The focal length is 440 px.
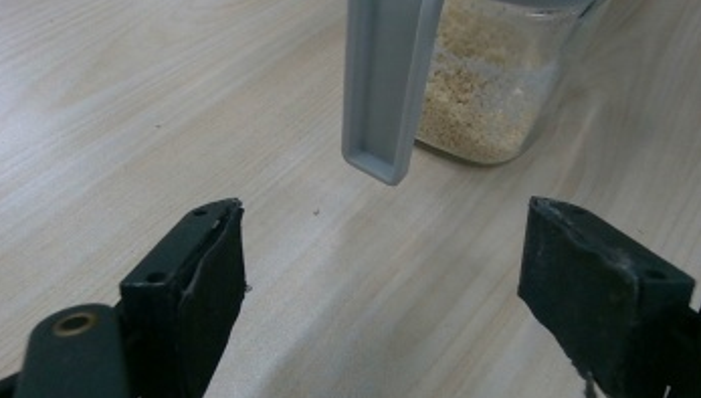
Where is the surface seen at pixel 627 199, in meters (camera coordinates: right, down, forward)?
(0.104, 0.000, 0.163)

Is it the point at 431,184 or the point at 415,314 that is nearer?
the point at 415,314

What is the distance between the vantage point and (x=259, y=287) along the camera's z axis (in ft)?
0.468

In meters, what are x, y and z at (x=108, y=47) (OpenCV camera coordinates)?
(-0.120, -0.075, 0.215)

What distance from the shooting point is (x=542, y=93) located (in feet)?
0.470

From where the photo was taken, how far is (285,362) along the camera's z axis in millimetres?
129

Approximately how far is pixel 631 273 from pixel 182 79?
0.628ft

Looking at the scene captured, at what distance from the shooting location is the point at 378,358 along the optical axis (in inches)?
5.12

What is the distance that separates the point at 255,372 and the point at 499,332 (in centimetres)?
7.4

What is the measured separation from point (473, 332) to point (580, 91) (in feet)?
0.419

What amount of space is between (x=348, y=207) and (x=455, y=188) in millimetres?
41

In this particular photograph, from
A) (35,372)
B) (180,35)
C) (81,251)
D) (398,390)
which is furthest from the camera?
(180,35)

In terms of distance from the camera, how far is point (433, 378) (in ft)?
0.417

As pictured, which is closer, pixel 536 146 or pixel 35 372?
pixel 35 372

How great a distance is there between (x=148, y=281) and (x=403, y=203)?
0.361 ft

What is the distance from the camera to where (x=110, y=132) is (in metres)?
0.181

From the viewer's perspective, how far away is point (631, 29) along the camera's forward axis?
0.741ft

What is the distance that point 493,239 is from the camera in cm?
15.3

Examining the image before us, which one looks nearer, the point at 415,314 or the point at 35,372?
the point at 35,372

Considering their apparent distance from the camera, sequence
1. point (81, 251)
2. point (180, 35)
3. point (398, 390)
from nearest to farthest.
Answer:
point (398, 390) → point (81, 251) → point (180, 35)

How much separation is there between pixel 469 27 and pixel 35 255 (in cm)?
15.9

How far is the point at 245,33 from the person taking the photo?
222 millimetres

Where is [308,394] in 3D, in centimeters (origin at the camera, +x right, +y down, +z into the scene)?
(-1.2, 5.5, 12.4)
